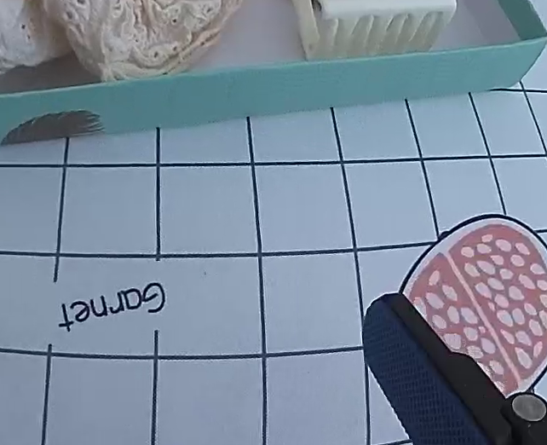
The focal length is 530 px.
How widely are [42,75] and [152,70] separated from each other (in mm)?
43

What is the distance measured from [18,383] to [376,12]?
0.496 ft

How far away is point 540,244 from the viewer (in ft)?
0.552

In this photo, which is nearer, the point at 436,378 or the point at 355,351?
the point at 436,378

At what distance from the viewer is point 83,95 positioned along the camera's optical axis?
13.0cm

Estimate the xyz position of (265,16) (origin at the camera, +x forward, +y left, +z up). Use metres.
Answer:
(0.183, 0.001, 0.075)

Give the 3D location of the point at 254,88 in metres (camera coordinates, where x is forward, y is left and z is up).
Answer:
(0.149, 0.005, 0.039)

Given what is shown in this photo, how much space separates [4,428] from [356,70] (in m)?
0.142

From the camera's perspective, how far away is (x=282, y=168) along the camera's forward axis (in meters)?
0.163

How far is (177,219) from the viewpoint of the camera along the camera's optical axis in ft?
0.495

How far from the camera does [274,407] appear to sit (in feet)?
0.448

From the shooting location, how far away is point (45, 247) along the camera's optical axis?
14.1cm

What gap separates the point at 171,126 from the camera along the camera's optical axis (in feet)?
0.529

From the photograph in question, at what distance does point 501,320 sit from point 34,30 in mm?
167

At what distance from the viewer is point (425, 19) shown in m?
0.162

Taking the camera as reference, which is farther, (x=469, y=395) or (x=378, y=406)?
(x=378, y=406)

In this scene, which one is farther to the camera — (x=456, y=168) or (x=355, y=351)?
(x=456, y=168)
